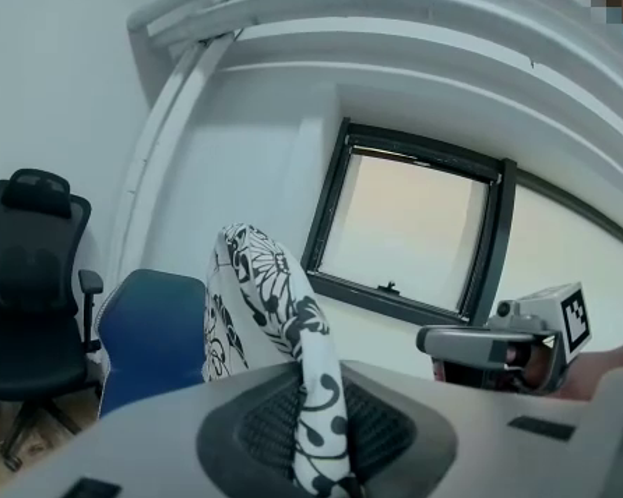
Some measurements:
> Depth estimate for pixel (387, 156), please.
102.0 centimeters
> How far does pixel (376, 126) lie from the point of view of this shot?
102.7 centimeters
> From where the camera is, is pixel (171, 359) the more distant one compared to pixel (377, 230)?
no
